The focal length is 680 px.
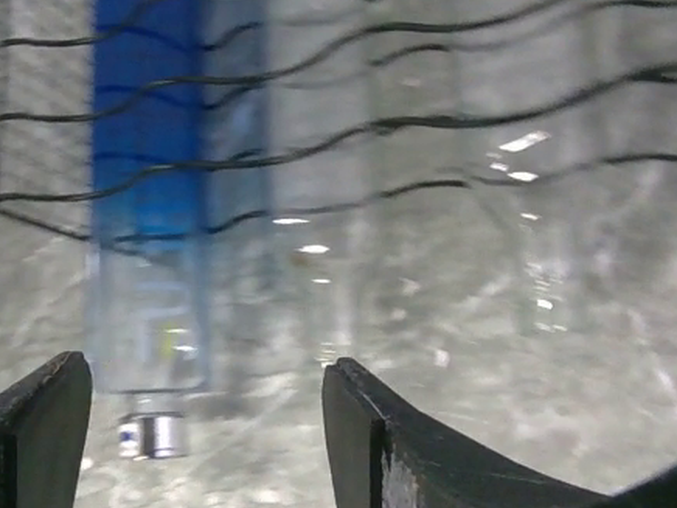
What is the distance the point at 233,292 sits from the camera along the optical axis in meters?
0.40

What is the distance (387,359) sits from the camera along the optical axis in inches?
14.40

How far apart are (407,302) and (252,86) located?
164 mm

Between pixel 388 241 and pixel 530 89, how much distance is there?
0.349 ft

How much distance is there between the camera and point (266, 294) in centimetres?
39.0

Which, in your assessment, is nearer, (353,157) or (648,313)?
(648,313)

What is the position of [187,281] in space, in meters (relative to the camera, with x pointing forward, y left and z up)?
(0.376, 0.087, -0.016)

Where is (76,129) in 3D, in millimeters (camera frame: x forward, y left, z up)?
(448, 181, 86)

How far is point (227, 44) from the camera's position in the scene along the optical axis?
1.400 ft

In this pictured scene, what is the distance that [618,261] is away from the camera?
0.35m

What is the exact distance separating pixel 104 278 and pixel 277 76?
161 mm

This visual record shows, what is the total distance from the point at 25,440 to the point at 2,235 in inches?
15.92

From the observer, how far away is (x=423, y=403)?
0.36 m

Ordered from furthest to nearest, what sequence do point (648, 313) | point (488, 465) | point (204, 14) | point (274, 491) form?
point (204, 14), point (274, 491), point (648, 313), point (488, 465)

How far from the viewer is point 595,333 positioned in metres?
0.34

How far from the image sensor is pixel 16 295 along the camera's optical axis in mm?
437

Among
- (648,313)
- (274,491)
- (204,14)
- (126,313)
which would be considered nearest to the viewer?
(648,313)

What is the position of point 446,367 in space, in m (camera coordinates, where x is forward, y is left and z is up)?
(0.357, -0.054, -0.059)

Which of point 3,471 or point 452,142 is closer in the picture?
point 3,471

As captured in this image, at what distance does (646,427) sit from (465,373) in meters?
0.08

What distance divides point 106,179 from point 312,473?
0.635ft

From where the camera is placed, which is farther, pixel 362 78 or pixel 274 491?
pixel 362 78

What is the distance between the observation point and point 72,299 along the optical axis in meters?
0.42
